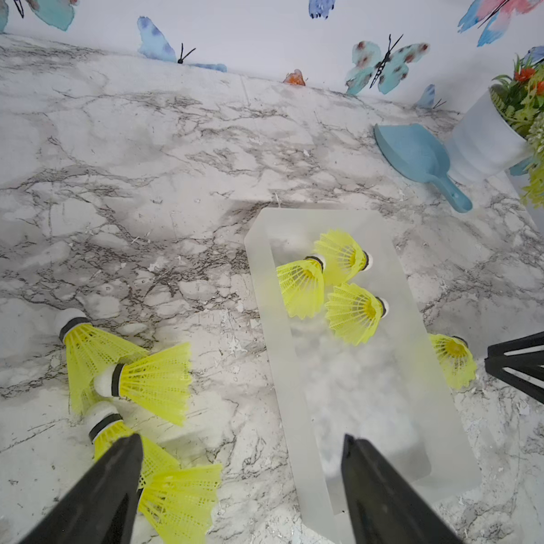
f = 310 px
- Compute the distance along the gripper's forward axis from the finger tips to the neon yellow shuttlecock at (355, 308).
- roughly 23.1 centimetres
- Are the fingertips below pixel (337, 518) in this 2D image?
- no
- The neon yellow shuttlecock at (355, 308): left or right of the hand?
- right
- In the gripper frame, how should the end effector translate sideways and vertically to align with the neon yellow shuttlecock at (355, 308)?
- right 13.1 centimetres and down 9.9 centimetres
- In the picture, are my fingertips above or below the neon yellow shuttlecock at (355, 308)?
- below
